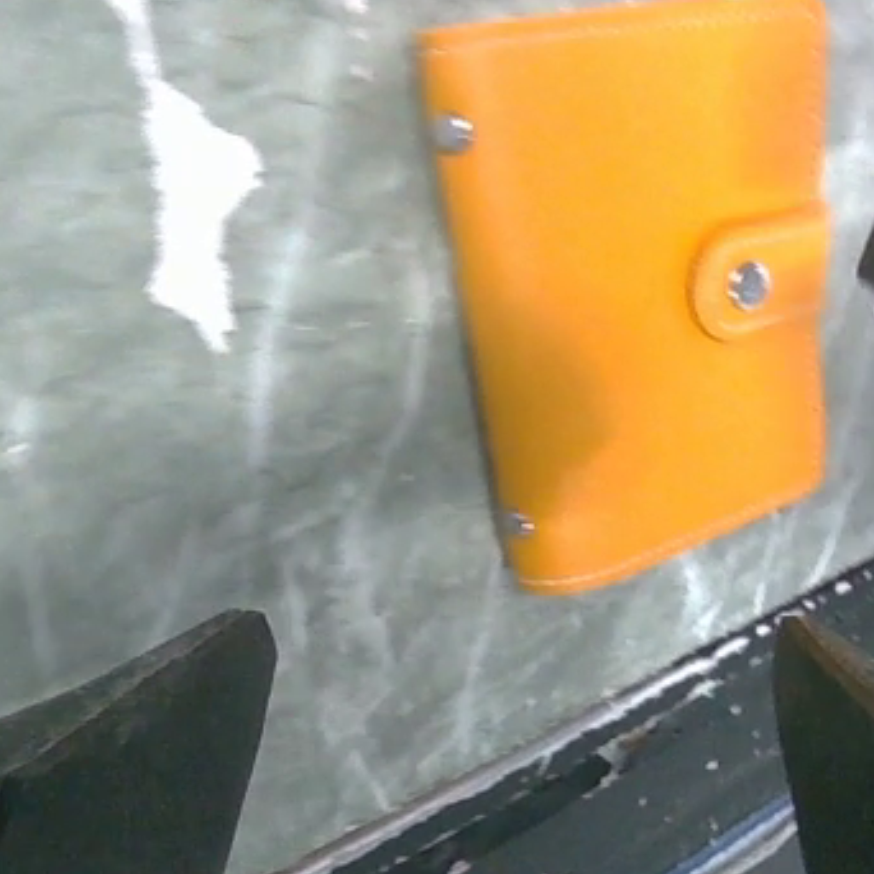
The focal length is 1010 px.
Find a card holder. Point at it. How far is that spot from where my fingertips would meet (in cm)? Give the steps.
Where the fingertips would meet: at (565, 646), depth ≈ 14.9 cm
Card holder: at (629, 149), depth ≈ 17.5 cm
Ahead = object depth - fingertip depth = 17.5 - 14.9 = 2.6 cm
Right of the fingertips ≈ 1.1 cm
Down from the fingertips ≈ -8.4 cm
Distance = sqrt(ahead^2 + right^2 + down^2) = sqrt(2.6^2 + 1.1^2 + (-8.4)^2) = 8.9 cm
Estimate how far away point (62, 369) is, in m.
0.15
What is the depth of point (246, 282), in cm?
16.3
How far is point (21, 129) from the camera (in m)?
0.14
